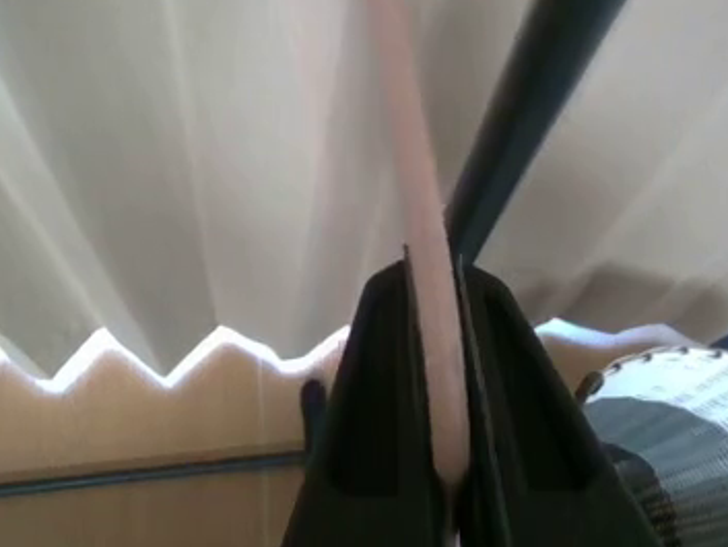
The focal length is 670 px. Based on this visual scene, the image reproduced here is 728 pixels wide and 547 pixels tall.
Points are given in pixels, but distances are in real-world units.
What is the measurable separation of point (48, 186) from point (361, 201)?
0.310 m

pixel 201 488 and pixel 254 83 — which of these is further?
pixel 201 488

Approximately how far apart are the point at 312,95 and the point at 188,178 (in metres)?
0.169

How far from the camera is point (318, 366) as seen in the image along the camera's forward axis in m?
1.060

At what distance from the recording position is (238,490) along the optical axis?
0.963 metres

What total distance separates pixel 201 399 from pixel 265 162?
472mm

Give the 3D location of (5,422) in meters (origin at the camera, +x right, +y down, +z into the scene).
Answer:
(-0.505, 0.211, 0.959)

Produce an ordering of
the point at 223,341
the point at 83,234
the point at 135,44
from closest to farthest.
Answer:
the point at 135,44
the point at 83,234
the point at 223,341

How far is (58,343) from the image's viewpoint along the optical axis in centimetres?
95.4

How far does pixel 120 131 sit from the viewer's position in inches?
23.65

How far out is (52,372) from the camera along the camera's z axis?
3.227ft

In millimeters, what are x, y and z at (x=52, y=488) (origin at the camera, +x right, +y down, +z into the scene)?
(-426, 296, 925)

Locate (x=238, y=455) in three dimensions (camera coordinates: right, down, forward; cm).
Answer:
(-18.1, 26.7, 98.3)

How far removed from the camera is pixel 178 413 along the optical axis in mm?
995

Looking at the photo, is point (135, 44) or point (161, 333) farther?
point (161, 333)

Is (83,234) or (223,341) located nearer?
(83,234)

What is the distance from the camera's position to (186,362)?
1028mm

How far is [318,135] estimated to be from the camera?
0.632 meters

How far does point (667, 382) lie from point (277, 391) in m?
0.554

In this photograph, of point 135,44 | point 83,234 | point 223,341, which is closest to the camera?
point 135,44

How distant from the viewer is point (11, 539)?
0.895 metres

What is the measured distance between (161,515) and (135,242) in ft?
1.318

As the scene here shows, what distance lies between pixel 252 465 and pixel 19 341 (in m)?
0.356
